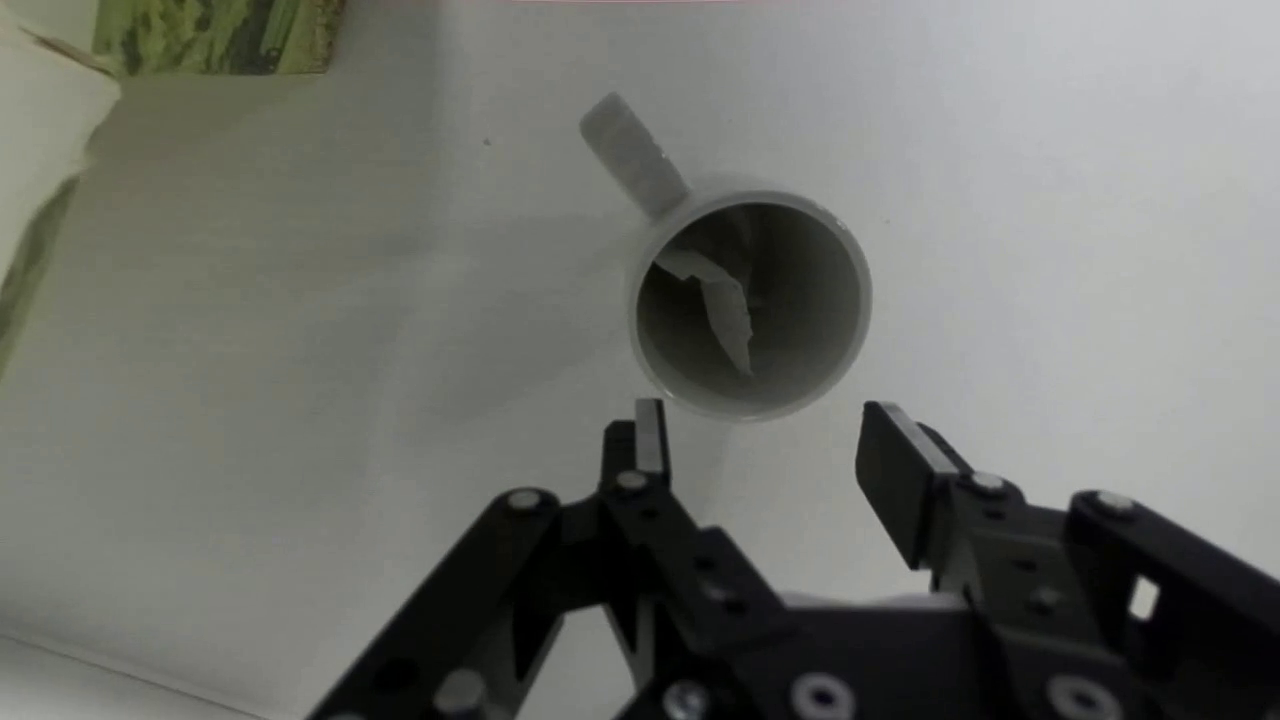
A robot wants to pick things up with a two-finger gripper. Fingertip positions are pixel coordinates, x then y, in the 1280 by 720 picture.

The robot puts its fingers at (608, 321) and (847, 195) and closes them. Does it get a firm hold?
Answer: Yes

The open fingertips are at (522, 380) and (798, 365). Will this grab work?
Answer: No

